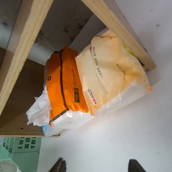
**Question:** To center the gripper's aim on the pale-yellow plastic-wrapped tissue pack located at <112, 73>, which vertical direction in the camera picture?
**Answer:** up

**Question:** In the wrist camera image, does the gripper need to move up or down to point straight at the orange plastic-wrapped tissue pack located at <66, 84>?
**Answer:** up

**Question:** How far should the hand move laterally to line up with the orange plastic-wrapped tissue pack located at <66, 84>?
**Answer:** 0.049 m to the left

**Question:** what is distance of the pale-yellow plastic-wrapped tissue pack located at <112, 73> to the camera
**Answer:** 0.152 m

